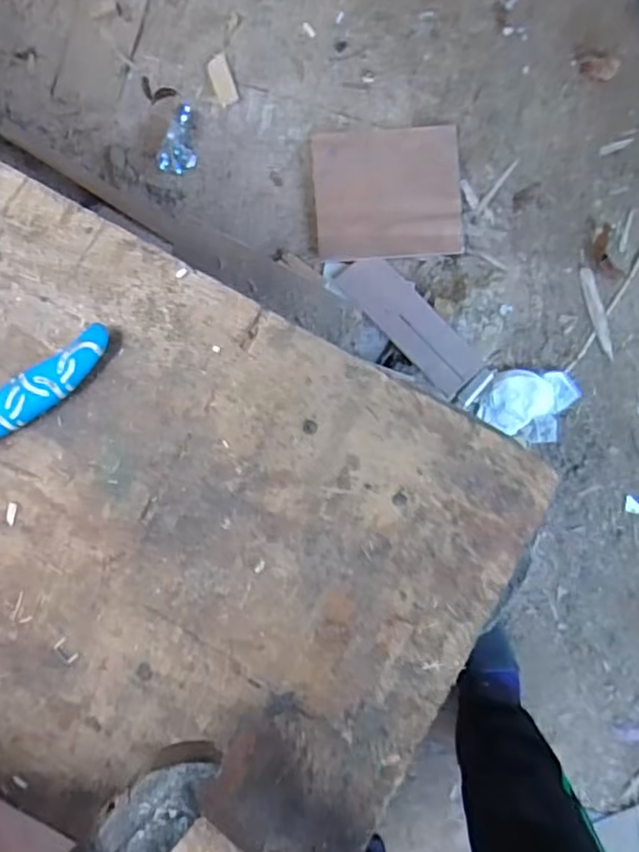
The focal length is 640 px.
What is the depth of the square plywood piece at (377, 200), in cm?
112.1
